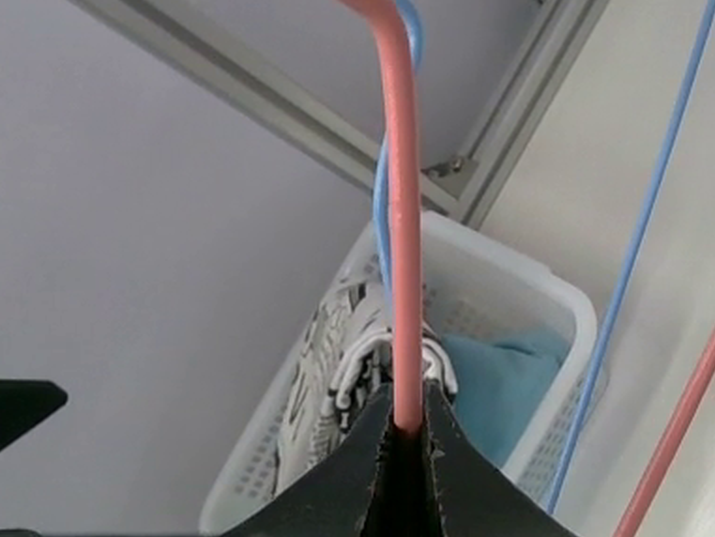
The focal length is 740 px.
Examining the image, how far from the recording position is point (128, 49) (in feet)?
1.91

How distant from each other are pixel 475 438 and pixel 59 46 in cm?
41.1

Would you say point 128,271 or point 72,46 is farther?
point 128,271

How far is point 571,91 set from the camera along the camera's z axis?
691 millimetres

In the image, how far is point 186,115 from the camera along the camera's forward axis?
2.025 feet

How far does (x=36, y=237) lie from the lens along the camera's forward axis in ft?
1.95

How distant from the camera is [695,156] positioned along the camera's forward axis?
56.7 centimetres

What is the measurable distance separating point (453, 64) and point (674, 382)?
42.0 centimetres

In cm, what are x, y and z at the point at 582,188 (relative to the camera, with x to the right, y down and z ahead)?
(19.8, -7.0, 63.5)

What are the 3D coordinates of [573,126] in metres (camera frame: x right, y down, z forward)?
(0.200, -0.131, 0.670)

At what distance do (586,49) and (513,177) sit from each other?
0.467 ft

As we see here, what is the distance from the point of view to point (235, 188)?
2.158ft

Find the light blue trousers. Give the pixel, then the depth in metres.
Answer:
(502, 374), 0.509 metres

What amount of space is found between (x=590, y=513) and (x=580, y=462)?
0.124 feet

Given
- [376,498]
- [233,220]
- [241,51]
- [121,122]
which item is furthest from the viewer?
[233,220]

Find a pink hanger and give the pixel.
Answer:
(398, 214)

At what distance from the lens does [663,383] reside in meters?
0.51

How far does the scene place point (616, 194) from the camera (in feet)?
1.99

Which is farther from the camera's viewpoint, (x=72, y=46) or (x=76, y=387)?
(x=76, y=387)
